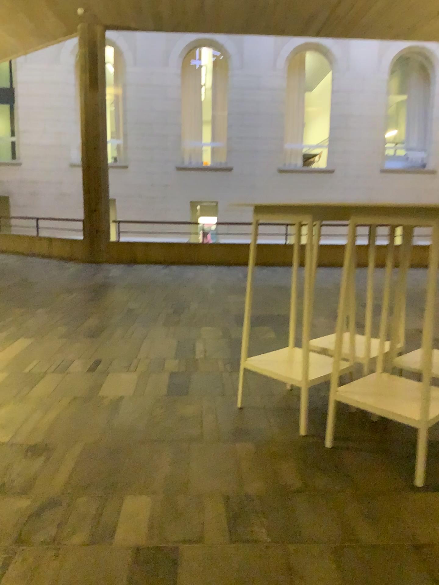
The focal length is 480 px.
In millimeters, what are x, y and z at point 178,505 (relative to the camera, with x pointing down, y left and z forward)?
(855, 157, 1892)

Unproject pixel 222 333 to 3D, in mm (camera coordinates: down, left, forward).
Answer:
(440, -30, 4484)

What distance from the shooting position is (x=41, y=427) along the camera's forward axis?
2562mm

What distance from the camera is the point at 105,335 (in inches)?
173

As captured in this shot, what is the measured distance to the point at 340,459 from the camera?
7.43ft

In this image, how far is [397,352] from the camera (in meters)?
2.75

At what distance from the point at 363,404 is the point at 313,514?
0.60 m

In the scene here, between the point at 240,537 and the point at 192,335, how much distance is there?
274 centimetres

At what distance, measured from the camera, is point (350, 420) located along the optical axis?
8.77ft

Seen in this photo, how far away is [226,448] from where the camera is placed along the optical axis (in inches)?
93.3

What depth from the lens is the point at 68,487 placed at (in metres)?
2.00

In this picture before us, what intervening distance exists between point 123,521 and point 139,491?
195mm

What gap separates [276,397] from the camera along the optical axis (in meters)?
3.02

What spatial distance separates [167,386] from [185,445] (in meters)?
0.83

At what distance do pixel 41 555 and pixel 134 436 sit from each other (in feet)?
2.91

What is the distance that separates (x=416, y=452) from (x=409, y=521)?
11.2 inches

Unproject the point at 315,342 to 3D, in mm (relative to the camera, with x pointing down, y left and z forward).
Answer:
(348, -595, 2973)

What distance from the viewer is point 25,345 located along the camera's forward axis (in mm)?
4047
